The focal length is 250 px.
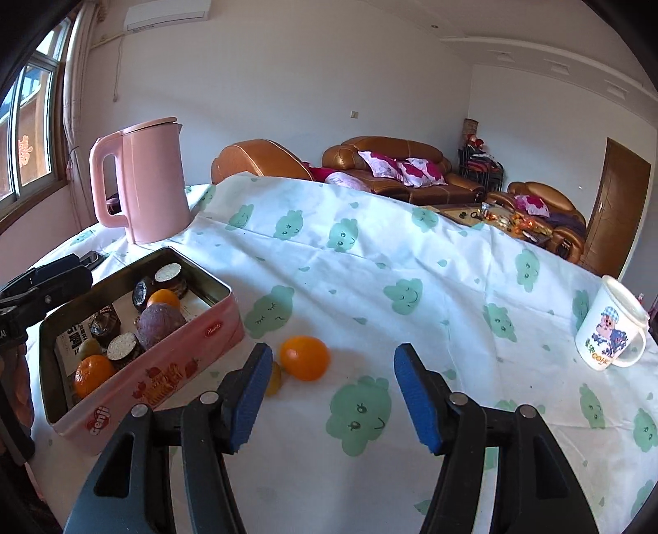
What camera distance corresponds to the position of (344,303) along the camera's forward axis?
10.31 inches

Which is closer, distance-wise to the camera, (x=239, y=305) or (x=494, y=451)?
(x=494, y=451)

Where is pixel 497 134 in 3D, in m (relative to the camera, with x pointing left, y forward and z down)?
(-2.767, 2.997, -2.477)

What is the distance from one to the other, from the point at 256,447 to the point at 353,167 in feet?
8.312

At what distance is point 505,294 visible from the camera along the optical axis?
288 mm

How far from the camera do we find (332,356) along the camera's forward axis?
0.204 meters

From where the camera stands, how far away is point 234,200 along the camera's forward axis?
1.392 ft

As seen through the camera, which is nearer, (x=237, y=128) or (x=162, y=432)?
(x=162, y=432)

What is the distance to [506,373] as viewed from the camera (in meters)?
0.184

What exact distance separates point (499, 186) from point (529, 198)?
3.085ft

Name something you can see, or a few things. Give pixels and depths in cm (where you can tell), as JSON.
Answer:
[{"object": "small yellow fruit", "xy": [274, 377]}, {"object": "pink tin box", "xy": [172, 365], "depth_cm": 15.1}, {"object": "white cartoon mug", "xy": [612, 327]}]

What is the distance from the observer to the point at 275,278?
27.8cm

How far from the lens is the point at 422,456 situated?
133 mm

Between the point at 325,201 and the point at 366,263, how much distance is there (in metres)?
0.134

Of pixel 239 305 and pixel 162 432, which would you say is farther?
pixel 239 305

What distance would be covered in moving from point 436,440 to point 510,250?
342 mm

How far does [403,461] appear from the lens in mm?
131

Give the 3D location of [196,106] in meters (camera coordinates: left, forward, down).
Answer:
(1.204, 1.587, -1.567)
